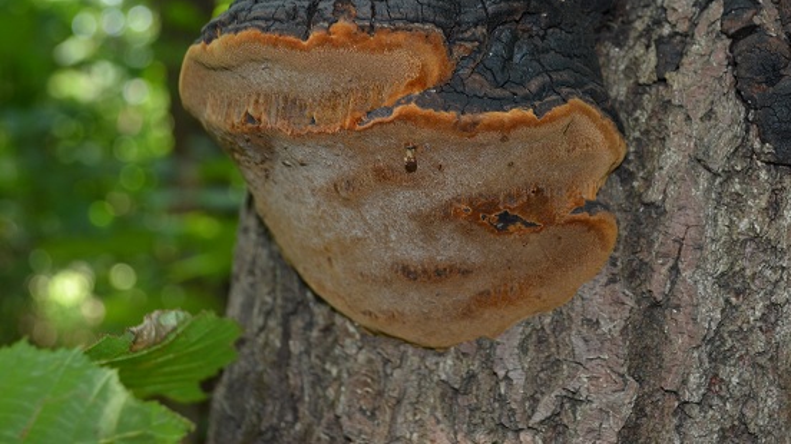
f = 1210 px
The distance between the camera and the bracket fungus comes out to 0.401 m.
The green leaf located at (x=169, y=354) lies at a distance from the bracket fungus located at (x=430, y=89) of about 0.150 m.
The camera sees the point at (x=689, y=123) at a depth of 0.444 m.
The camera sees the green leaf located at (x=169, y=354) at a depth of 0.455 m.
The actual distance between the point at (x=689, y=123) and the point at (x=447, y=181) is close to 0.096 m.
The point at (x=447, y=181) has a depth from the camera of 0.412 m.
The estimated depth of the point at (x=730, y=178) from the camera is 0.440 m.
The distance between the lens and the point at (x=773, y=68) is 0.436 m.
